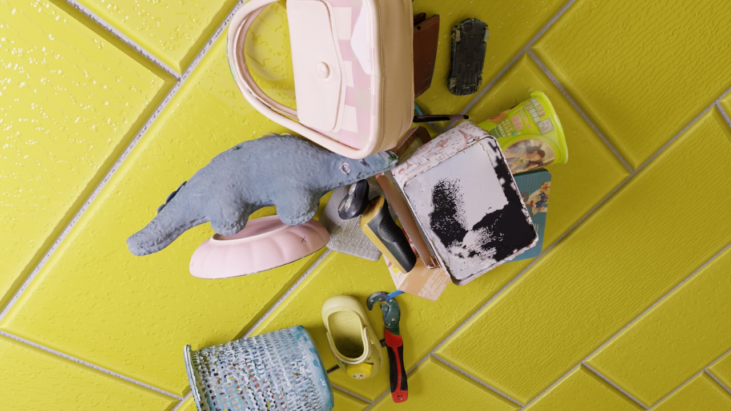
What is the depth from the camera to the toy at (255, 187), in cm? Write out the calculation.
Edge pixels: (157, 209), (397, 161)
Real size across the view ~ 32.0 cm
Apparent size = sqrt((397 - 157)**2 + (209 - 161)**2) = 245 px
Focal length ~ 520 px
Depth = focal length * real size / apparent size = 520 * 32.0 / 245 = 67.9 cm
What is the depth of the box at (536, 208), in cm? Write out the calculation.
Edge pixels: (532, 170), (527, 259)
Real size across the view ~ 14.5 cm
Apparent size = sqrt((532 - 527)**2 + (259 - 170)**2) = 89 px
Depth = focal length * real size / apparent size = 520 * 14.5 / 89 = 84.7 cm
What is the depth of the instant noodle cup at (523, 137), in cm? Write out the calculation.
Edge pixels: (527, 99), (564, 163)
Real size across the view ~ 10.8 cm
Apparent size = sqrt((564 - 527)**2 + (163 - 99)**2) = 74 px
Depth = focal length * real size / apparent size = 520 * 10.8 / 74 = 75.9 cm
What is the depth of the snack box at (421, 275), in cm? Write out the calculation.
Edge pixels: (384, 261), (451, 281)
Real size across the view ~ 11.2 cm
Apparent size = sqrt((451 - 384)**2 + (281 - 261)**2) = 70 px
Depth = focal length * real size / apparent size = 520 * 11.2 / 70 = 83.2 cm
